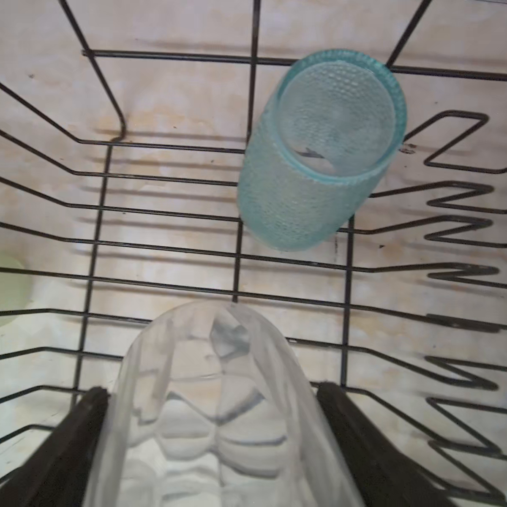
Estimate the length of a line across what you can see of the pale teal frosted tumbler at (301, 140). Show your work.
True span ≈ 5.4 cm
Edge pixels: (260, 117), (376, 184)
Apparent span = √((376 - 260)² + (184 - 117)²) = 134 px
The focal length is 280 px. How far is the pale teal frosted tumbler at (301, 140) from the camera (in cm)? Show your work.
Depth = focal length × true span / apparent span = 280 × 5.4 / 134 = 11.3 cm
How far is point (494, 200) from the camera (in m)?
0.22
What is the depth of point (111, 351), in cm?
22.6
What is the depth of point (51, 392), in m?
0.23
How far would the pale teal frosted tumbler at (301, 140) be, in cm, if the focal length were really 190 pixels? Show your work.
Depth = focal length × true span / apparent span = 190 × 5.4 / 134 = 7.7 cm
